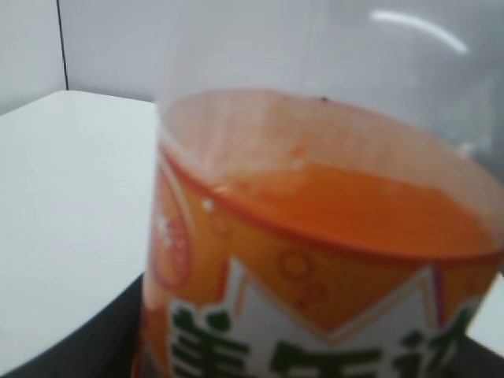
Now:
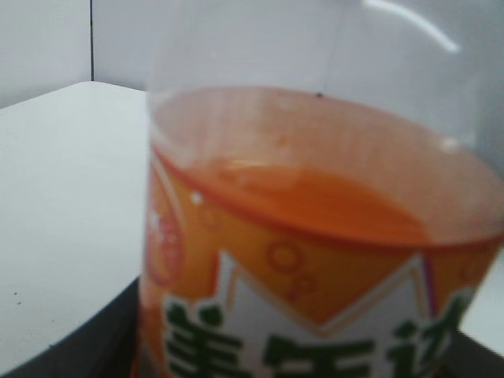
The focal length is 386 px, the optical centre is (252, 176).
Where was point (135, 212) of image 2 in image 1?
[118, 230]
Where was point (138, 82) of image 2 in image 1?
[114, 88]
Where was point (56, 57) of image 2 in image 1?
[28, 70]
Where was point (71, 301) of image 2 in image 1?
[57, 331]
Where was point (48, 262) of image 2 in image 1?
[32, 292]
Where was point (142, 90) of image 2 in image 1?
[119, 97]
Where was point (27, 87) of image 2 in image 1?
[1, 103]
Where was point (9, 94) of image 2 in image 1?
out of view
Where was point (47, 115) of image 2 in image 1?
[23, 132]
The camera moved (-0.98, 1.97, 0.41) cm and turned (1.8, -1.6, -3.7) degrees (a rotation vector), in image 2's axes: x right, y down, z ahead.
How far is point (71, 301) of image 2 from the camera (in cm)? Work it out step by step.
In image 1: (57, 331)
Lens distortion: small
Corrected for the turn = (57, 331) rotated by (-1.8, 1.6, 3.7) degrees = (58, 330)
Parallax in y = 330 - 301 = 29 px
Pixels from centre = 330 - 176 = 154 px
Depth = (focal length * move down - pixels from centre * move ahead) / parallax = (386 * 1.97 - 154 * 0.41) / 29 = (760.42 - 63.14) / 29 = 697.28 / 29 = 24.0 cm
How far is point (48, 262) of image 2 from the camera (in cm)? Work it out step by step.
In image 1: (32, 292)
Lens distortion: small
Corrected for the turn = (32, 292) rotated by (-1.8, 1.6, 3.7) degrees = (37, 289)
Parallax in y = 289 - 262 = 27 px
Pixels from centre = 289 - 176 = 113 px
Depth = (focal length * move down - pixels from centre * move ahead) / parallax = (386 * 1.97 - 113 * 0.41) / 27 = (760.42 - 46.33) / 27 = 714.09 / 27 = 26.4 cm
